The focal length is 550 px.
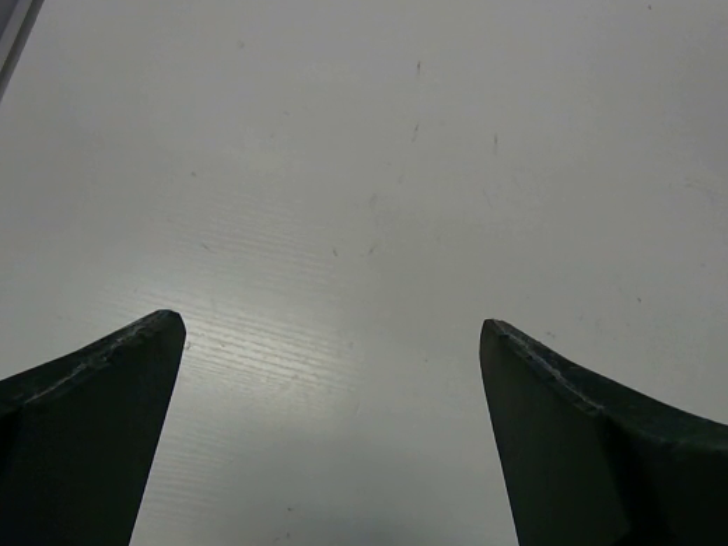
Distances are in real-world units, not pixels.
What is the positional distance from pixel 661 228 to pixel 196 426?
371 mm

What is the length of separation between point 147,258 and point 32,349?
0.093 metres

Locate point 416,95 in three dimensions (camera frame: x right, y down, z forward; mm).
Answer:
(41, -138, 429)

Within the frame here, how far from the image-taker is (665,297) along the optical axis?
0.415m

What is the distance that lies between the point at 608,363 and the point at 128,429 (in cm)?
36.2

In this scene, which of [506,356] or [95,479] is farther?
[506,356]

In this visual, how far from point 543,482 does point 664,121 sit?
443 mm

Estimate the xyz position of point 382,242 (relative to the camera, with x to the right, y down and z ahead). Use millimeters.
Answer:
(13, -22, 397)

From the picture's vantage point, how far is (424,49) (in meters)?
0.440

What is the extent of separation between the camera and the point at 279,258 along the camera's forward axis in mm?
385

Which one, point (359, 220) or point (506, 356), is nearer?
point (506, 356)

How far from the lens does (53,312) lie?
0.357m

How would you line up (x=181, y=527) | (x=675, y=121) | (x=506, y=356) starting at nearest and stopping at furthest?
(x=506, y=356)
(x=181, y=527)
(x=675, y=121)

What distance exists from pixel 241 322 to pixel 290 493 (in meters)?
0.115

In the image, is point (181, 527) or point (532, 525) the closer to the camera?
point (532, 525)

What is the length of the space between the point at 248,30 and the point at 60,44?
0.461ft

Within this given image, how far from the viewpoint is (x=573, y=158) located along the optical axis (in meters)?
0.434

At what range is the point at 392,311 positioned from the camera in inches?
15.22

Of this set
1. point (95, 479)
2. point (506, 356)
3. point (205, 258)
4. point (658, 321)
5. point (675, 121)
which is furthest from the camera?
point (675, 121)

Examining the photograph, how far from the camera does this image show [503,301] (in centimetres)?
39.9

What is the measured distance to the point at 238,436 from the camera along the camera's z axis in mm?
355

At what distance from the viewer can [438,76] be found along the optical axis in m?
0.436

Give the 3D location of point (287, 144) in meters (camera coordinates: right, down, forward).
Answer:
(-0.057, -0.095, 0.406)
